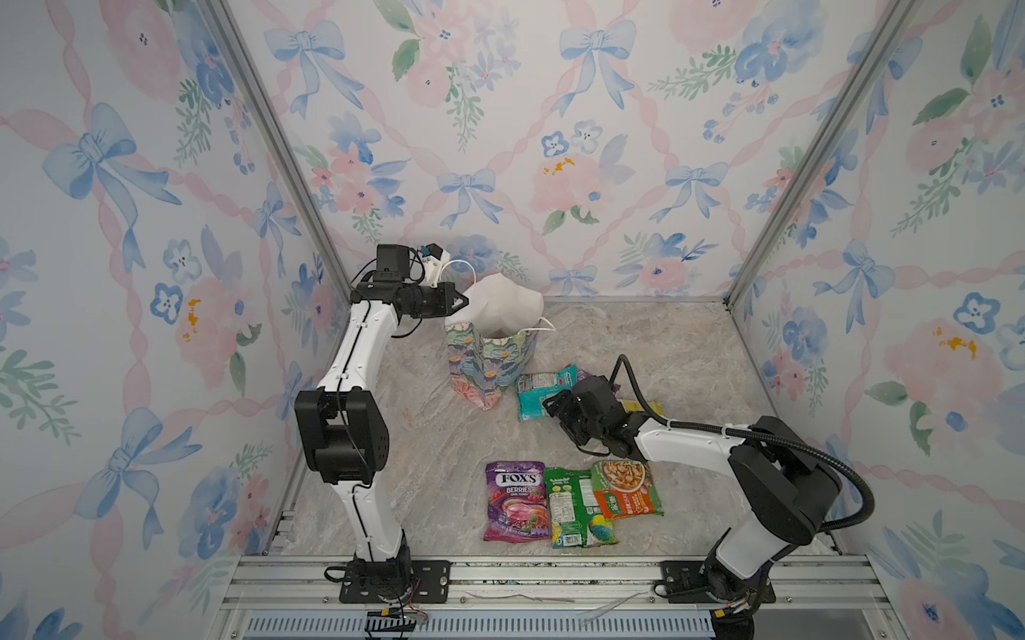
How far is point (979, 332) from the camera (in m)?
0.586
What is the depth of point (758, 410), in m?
0.993
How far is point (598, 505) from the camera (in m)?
0.820
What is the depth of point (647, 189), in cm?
100.2
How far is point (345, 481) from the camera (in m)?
0.545
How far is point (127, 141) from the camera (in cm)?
53.8
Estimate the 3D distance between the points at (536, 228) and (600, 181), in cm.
20.5
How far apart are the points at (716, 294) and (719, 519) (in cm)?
70.9
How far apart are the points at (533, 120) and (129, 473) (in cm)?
93.3
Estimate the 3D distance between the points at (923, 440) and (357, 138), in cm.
123.5
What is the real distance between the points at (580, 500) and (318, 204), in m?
0.951
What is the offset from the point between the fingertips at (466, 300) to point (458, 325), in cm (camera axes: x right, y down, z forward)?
-1.0, 5.7, -6.1
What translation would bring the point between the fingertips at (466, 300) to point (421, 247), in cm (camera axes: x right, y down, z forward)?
-7.9, -9.7, -9.1
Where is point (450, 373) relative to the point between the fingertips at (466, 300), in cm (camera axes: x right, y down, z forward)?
-4.8, 16.7, 6.7
